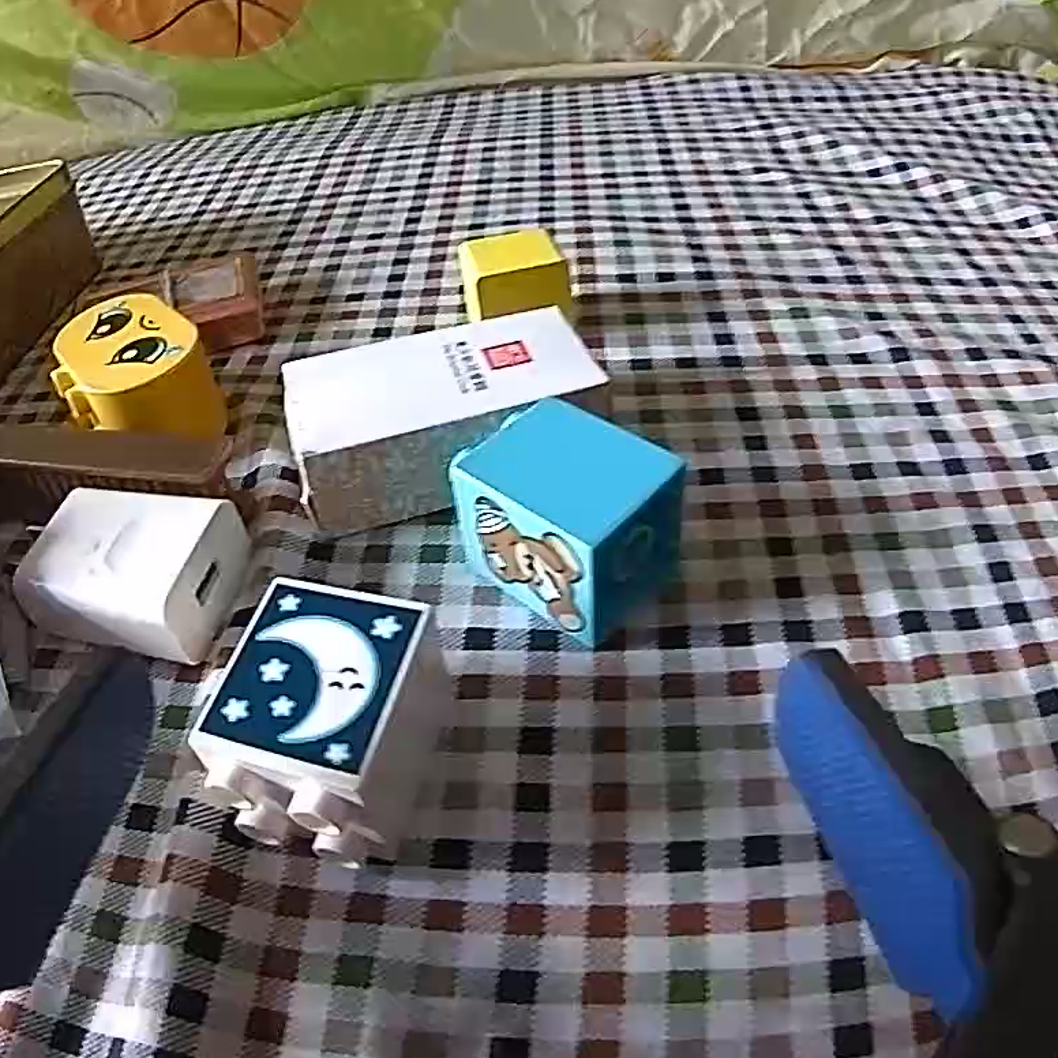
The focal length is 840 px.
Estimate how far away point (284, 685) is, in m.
0.133
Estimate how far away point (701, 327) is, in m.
0.255
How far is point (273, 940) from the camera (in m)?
0.125
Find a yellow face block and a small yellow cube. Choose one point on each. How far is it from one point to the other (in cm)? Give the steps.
Yellow face block: at (128, 353), depth ≈ 22.8 cm
Small yellow cube: at (507, 274), depth ≈ 24.1 cm
Gap in the image plane ≈ 11.1 cm
Depth gap = 24.1 − 22.8 = 1.3 cm
Total distance = √(gap in the image plane² + depth gap²) = √(11.1² + 1.3²) = 11.2 cm
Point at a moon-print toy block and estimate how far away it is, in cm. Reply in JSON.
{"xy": [318, 723], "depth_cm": 12.6}
